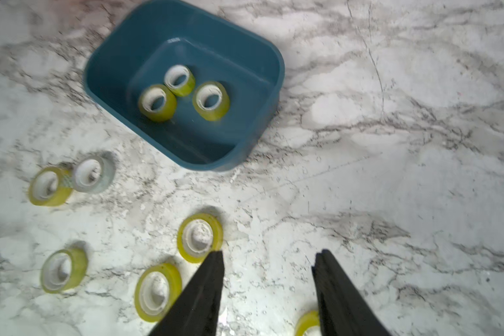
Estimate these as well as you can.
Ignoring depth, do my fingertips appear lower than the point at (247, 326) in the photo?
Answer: no
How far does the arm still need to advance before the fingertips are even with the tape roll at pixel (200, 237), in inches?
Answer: 5 in
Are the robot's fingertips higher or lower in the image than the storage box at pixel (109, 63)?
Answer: lower
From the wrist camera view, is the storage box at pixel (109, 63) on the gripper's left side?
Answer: yes
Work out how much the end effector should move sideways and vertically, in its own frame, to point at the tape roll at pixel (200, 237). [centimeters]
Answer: 9 cm to the left, then 12 cm down
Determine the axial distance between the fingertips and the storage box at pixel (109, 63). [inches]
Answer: 10 in
